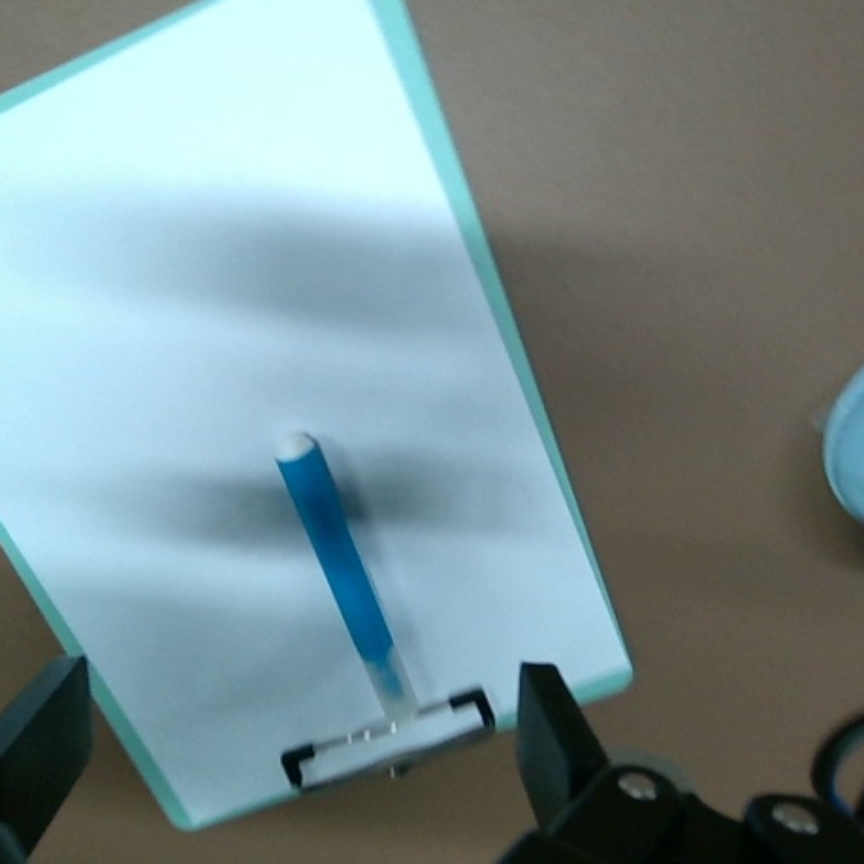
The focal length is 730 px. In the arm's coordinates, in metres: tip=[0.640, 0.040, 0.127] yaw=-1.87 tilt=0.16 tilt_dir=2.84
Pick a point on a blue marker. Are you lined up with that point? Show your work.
Blue marker: pixel (302, 460)
Where the gripper would land: (326, 490)
Gap right in the image ≈ -0.008 m
Gap up in the image ≈ 0.012 m
Image right, in the arm's axes = (cos(yaw), sin(yaw)) = (cos(-1.87), sin(-1.87)) = (-0.295, -0.956)
Image up, in the arm's axes = (-sin(yaw), cos(yaw)) = (0.956, -0.295)
Move = gap right × image right + gap up × image up = -0.008 × (-0.295, -0.956) + 0.012 × (0.956, -0.295) = (0.014, 0.004) m
Goal = tip + move = (0.640, 0.040) + (0.014, 0.004) = (0.654, 0.044) m
Distance to move = √(0.014² + 0.004²) = 0.015 m
Lined up (within 0.02 m)? 0.015 < 0.02, so yes
